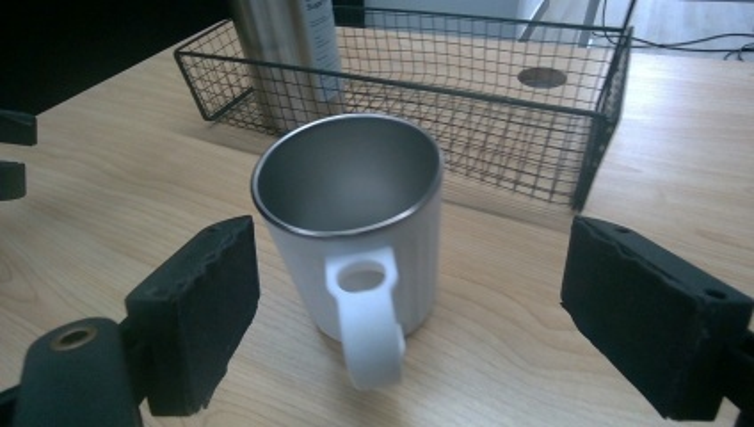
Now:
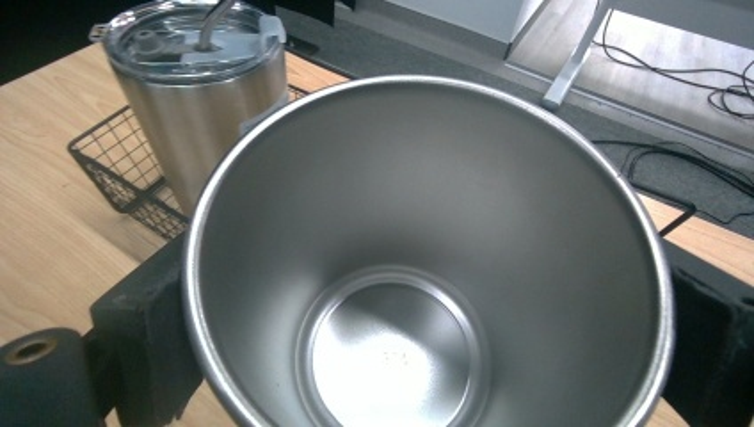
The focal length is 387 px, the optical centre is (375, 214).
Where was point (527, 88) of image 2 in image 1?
hidden
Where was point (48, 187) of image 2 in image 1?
[151, 121]
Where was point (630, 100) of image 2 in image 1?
hidden
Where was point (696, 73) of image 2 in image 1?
[706, 42]
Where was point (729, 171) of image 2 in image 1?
out of view
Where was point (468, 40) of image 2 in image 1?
hidden
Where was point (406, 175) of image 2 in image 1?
out of view
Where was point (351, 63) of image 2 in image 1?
hidden
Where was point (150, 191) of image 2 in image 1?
[227, 108]
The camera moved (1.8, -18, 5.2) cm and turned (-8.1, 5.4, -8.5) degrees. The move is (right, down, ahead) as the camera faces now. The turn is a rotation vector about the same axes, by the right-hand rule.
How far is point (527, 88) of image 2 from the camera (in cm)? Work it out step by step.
In image 1: hidden, so can't triangulate
Estimated depth ≈ 153.4 cm
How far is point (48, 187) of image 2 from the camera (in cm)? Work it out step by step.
In image 1: (151, 121)
Lens distortion: small
Corrected for the turn = (151, 121) rotated by (8.1, -5.4, 8.5) degrees = (108, 13)
Parallax in y = 13 - 187 = -174 px
Pixels from centre = 13 - 214 = -201 px
Depth = (focal length × move down - pixels from centre × move ahead) / parallax = (387 × (-18) - (-201) × 5.2) / (-174) = (-6966 - (-1045.2)) / (-174) = -5920.8 / (-174) = 34.0 cm
